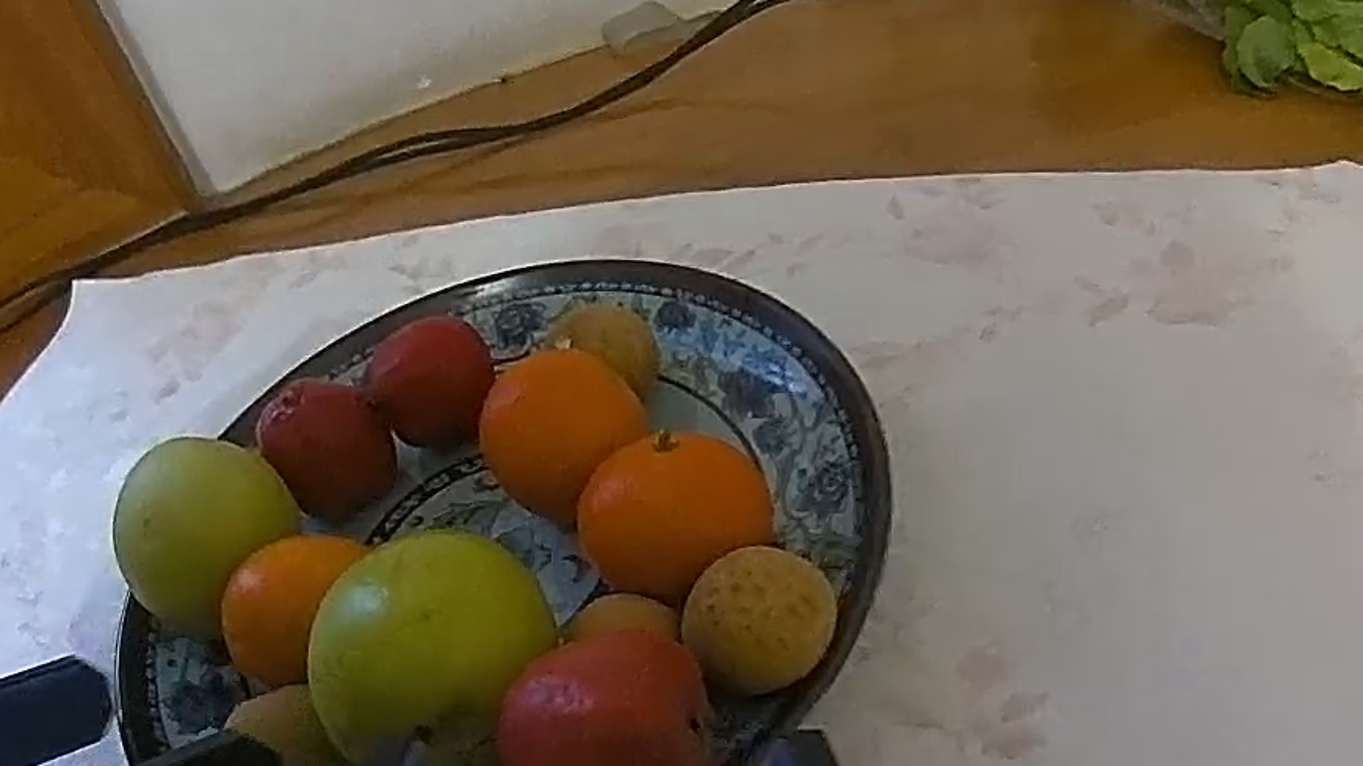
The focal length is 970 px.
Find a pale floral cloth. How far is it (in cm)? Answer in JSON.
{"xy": [1337, 619], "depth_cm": 14.3}
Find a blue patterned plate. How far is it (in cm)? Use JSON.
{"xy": [754, 372], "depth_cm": 21.9}
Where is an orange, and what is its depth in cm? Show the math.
Position in the image: (666, 506)
Edges: (592, 563), (753, 458)
Size in pixels = √((753 - 592)² + (563 - 458)²) = 192 px
True size ≈ 3.5 cm
Depth = focal length · true size / size in pixels = 970 · 3.5 / 192 = 17.7 cm
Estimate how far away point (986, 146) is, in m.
0.292
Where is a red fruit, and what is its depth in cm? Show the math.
Position in the image: (605, 746)
Edges: (497, 733), (708, 733)
Size in pixels = 708 - 497 = 211 px
True size ≈ 3.1 cm
Depth = focal length · true size / size in pixels = 970 · 3.1 / 211 = 14.3 cm
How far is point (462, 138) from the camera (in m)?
0.397
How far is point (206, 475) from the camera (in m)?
0.192
